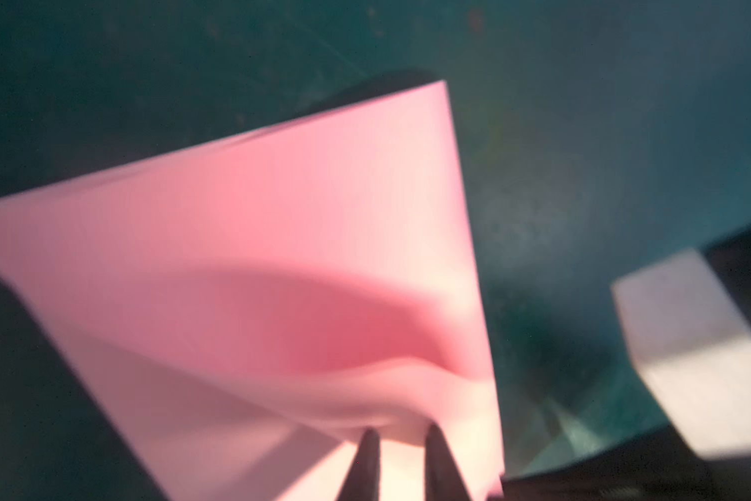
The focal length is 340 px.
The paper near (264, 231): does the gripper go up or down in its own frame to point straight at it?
It's up.
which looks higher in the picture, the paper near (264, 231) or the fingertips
The paper near (264, 231) is higher in the picture.
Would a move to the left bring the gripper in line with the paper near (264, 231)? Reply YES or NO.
YES
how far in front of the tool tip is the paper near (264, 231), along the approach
0.3 inches or so.
